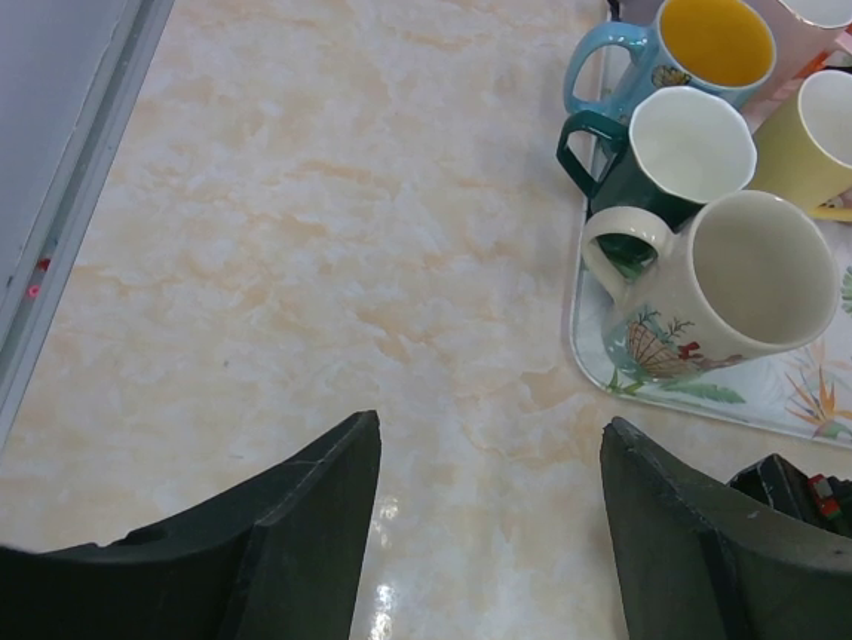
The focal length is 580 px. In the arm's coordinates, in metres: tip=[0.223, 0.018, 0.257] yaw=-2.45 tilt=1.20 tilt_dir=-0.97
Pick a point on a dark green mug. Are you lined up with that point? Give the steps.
Dark green mug: pixel (685, 155)
Where the gripper would land if it went straight down: (405, 500)
Gap right in the picture ≈ 0.160 m
Gap up in the picture ≈ 0.212 m
Picture right, in the arm's axes = (cos(yaw), sin(yaw)) = (cos(-2.45), sin(-2.45)) = (-0.770, -0.638)
Picture up, in the arm's axes = (-sin(yaw), cos(yaw)) = (0.638, -0.770)
Move = gap right · picture right + gap up · picture up = 0.160 · (-0.770, -0.638) + 0.212 · (0.638, -0.770) = (0.012, -0.265) m
New position = tip + move = (0.223, 0.018) + (0.012, -0.265) = (0.235, -0.247) m
Distance to move = √(0.012² + (-0.265)²) = 0.265 m
Lined up (within 0.02 m)? 0.265 ≥ 0.02, so no
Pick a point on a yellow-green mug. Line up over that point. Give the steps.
Yellow-green mug: pixel (826, 141)
Where the gripper would land if it went straight down: (405, 500)
Gap right in the picture ≈ 0.284 m
Gap up in the picture ≈ 0.253 m
Picture right, in the arm's axes = (cos(yaw), sin(yaw)) = (cos(-2.45), sin(-2.45)) = (-0.770, -0.638)
Picture up, in the arm's axes = (-sin(yaw), cos(yaw)) = (0.638, -0.770)
Move = gap right · picture right + gap up · picture up = 0.284 · (-0.770, -0.638) + 0.253 · (0.638, -0.770) = (-0.057, -0.376) m
New position = tip + move = (0.223, 0.018) + (-0.057, -0.376) = (0.166, -0.358) m
Distance to move = √((-0.057)² + (-0.376)²) = 0.380 m
Lined up to begin with (within 0.02 m)? 0.380 ≥ 0.02, so no
